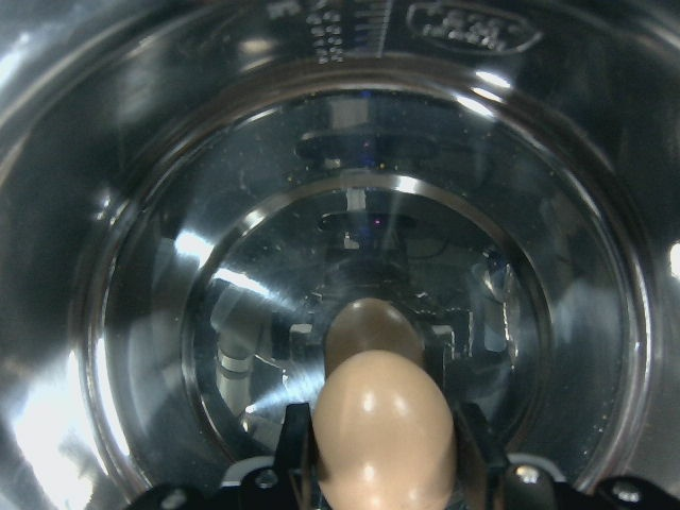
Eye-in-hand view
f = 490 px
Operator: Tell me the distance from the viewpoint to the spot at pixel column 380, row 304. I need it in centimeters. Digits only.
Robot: 17.8
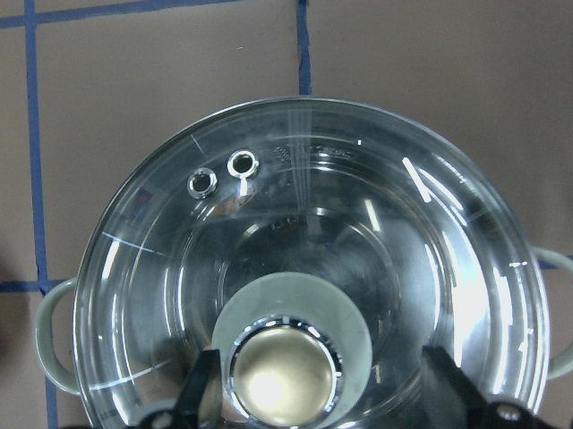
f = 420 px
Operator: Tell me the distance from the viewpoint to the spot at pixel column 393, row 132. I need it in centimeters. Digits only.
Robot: 20.9
